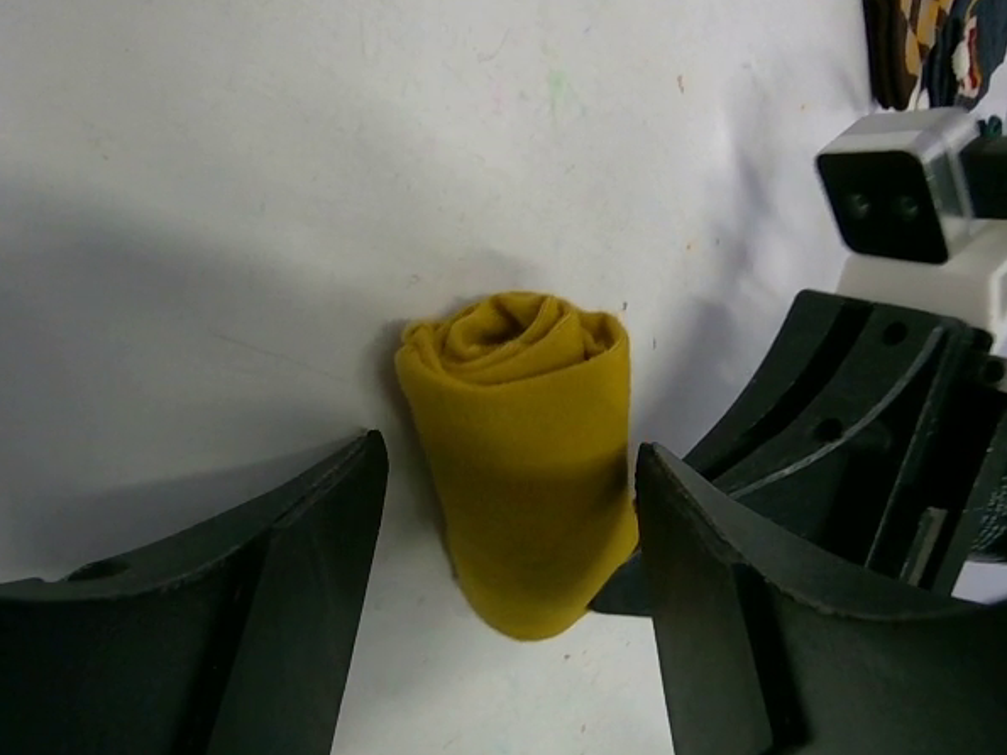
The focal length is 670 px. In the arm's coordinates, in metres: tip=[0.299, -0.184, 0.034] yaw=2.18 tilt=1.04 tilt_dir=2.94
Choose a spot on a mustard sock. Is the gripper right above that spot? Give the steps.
Mustard sock: at (515, 383)
Where the gripper would land: (507, 453)
Error right in the image ≈ -0.009 m
Error up in the image ≈ 0.020 m
Image right, in the arm's axes = (cos(yaw), sin(yaw)) = (cos(2.18), sin(2.18)) = (-0.572, 0.820)
Image up, in the arm's axes = (-sin(yaw), cos(yaw)) = (-0.820, -0.572)
Move = error right * image right + error up * image up = -0.009 * (-0.572, 0.820) + 0.020 * (-0.820, -0.572) = (-0.011, -0.019) m
Goal = tip + move = (0.299, -0.184) + (-0.011, -0.019) = (0.288, -0.203) m
Length of the move = sqrt((-0.011)^2 + (-0.019)^2) = 0.022 m
Lined up (within 0.02 m)? 0.022 >= 0.02, so no
